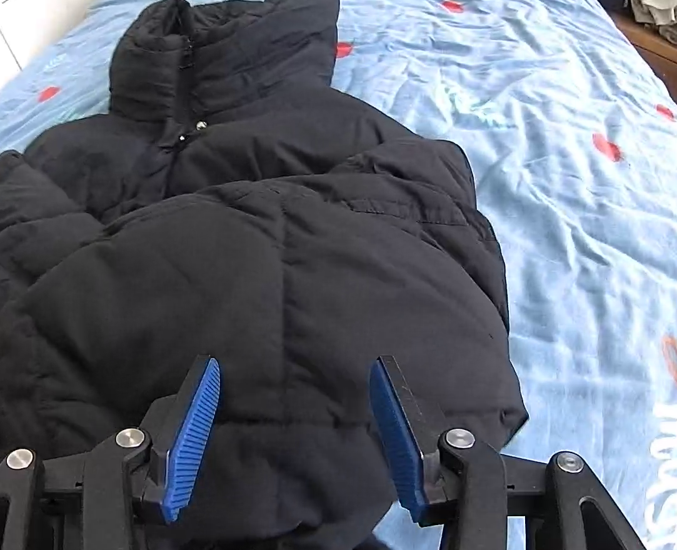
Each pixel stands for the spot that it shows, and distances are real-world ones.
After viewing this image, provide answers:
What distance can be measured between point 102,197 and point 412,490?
346 millimetres

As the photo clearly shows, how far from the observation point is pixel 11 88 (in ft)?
1.903

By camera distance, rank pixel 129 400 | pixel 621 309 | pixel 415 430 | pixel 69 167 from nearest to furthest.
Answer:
pixel 415 430 < pixel 129 400 < pixel 621 309 < pixel 69 167

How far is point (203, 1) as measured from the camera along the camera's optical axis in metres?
0.660

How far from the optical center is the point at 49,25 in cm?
89.7

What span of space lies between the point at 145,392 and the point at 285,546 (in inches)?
3.79

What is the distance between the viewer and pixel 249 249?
0.168 meters

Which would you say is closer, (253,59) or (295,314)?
(295,314)

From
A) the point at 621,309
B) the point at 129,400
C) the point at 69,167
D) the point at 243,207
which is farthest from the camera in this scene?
the point at 69,167

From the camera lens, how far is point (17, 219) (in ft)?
0.760

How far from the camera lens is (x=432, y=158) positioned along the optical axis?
260 millimetres

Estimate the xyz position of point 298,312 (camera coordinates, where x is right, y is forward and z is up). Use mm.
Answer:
(-16, 158, -16)

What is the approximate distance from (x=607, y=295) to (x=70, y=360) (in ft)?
1.207

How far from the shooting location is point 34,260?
8.41 inches

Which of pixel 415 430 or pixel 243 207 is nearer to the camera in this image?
pixel 415 430

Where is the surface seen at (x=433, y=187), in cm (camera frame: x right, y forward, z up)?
(6.1, 23.7, 5.5)

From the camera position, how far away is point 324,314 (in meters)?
0.158

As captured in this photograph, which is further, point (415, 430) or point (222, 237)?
point (222, 237)

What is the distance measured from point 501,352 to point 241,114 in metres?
0.286

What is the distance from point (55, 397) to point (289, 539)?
0.129m

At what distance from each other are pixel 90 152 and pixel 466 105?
402mm

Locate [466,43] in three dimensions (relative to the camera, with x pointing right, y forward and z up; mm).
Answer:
(197, 474, 335)

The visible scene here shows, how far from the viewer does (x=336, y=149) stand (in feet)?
0.915
